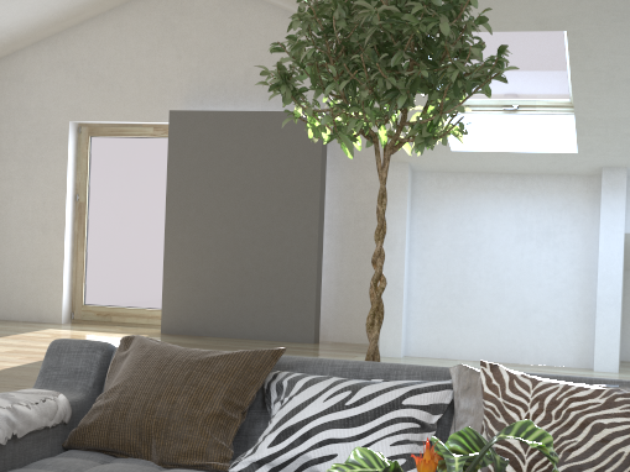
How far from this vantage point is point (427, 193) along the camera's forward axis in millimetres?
9746

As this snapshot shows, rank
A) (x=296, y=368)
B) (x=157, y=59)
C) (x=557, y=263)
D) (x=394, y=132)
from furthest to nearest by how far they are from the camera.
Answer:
(x=157, y=59) → (x=557, y=263) → (x=394, y=132) → (x=296, y=368)

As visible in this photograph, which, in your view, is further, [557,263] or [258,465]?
[557,263]

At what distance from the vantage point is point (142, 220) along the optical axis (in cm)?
1169

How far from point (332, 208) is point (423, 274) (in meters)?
1.51

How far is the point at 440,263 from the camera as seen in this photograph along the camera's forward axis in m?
9.71

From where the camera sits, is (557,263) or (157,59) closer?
(557,263)

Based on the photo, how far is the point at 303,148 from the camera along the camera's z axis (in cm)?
1064

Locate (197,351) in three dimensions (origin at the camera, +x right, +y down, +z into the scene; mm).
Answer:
(-335, 331, 3143)

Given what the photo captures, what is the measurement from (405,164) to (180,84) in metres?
2.93

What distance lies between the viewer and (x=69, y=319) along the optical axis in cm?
1188

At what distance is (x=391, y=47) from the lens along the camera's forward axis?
3320mm

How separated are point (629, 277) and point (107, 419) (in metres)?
7.80

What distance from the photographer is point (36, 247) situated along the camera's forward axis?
1181 centimetres

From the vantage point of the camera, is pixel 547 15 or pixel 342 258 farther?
pixel 342 258

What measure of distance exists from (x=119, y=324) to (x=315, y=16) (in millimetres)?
8752

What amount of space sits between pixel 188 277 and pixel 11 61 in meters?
3.19

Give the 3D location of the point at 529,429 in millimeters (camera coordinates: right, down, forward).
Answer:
(284, 257, 1445)

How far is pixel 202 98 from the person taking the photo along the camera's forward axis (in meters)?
11.3

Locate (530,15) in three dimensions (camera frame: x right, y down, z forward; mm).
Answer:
(1422, -1457, 7235)

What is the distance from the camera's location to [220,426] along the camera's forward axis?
9.76 feet

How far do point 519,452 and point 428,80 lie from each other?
1.21 metres

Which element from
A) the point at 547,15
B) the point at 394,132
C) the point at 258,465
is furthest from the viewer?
the point at 547,15
